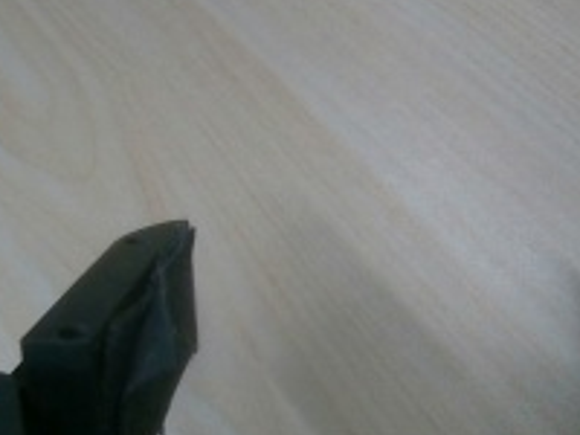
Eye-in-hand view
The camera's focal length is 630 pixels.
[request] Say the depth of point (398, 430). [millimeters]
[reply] The z-distance from the camera to point (398, 430) is 110 millimeters.
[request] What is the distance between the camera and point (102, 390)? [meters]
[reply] Along the camera's viewing axis, point (102, 390) is 0.067 meters out.
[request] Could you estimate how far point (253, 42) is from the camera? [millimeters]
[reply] From where the picture was taken, point (253, 42) is about 153 millimeters away.
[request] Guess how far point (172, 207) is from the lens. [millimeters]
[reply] Point (172, 207) lies at roughly 141 millimeters from the camera.
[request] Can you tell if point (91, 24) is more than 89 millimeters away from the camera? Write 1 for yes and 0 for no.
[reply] 1
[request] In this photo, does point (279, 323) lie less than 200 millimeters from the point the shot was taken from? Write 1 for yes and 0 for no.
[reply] 1
